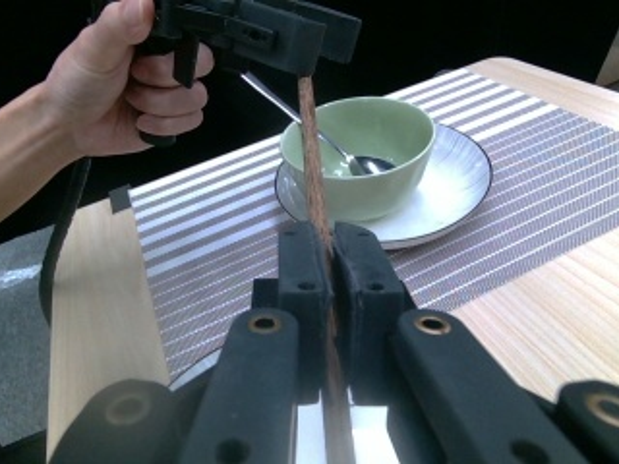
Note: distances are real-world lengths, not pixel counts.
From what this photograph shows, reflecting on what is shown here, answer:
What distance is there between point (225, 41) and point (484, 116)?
1.165ft

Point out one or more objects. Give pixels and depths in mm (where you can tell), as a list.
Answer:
- saucer (445, 194): 370 mm
- green bowl (356, 147): 389 mm
- brown wooden chopstick (312, 153)

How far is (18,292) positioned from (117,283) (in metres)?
1.274

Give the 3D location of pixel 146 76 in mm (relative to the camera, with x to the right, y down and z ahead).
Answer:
(-99, -94, 247)

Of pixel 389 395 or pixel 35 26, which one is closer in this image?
pixel 389 395

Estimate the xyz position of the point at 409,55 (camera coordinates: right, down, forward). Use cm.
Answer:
(36.1, -64.5, 154.7)

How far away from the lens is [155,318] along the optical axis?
316 millimetres

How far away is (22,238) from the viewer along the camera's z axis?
154.8cm

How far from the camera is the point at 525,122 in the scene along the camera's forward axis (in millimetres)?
446

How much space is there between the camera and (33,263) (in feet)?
4.667

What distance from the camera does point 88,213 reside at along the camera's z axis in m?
0.437

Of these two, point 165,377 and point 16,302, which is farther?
point 16,302

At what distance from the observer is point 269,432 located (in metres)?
0.049

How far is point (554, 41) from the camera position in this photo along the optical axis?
129.8cm

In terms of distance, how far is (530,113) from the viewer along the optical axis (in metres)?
0.460

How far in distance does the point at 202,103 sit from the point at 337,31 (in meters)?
0.098

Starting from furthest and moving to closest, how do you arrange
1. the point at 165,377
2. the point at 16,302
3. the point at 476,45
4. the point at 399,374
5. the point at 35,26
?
the point at 476,45 > the point at 16,302 > the point at 35,26 > the point at 165,377 > the point at 399,374

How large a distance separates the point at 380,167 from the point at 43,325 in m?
1.250
